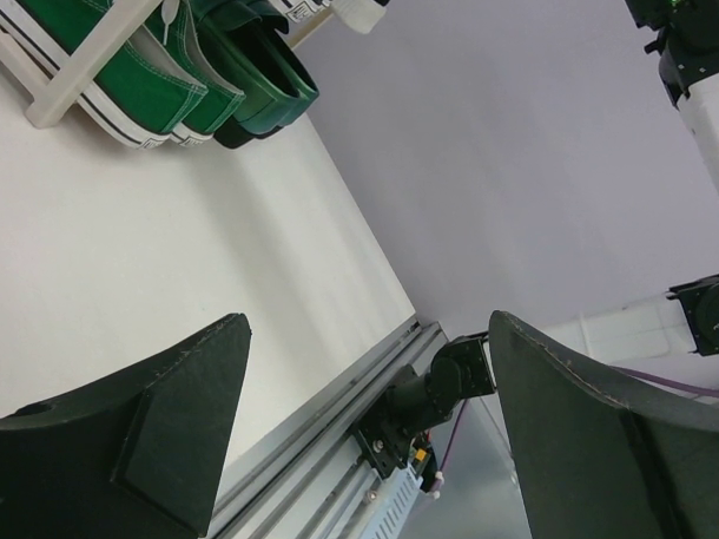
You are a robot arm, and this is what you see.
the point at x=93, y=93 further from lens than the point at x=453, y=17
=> No.
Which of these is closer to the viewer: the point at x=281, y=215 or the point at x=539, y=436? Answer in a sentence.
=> Out of the point at x=281, y=215 and the point at x=539, y=436, closest to the camera is the point at x=539, y=436.
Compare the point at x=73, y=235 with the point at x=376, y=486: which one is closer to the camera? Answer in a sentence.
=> Comparing the point at x=73, y=235 with the point at x=376, y=486, the nearer to the camera is the point at x=73, y=235.
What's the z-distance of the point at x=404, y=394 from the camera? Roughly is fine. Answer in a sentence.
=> The camera is separated from the point at x=404, y=394 by 549 millimeters.
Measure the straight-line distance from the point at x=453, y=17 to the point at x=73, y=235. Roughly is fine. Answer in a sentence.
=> The direct distance between the point at x=453, y=17 and the point at x=73, y=235 works out to 681 millimeters.
